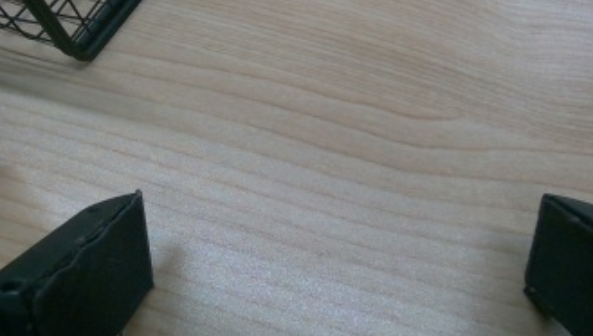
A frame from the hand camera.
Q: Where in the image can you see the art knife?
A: I can't find the art knife in this picture.
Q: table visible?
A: Yep.
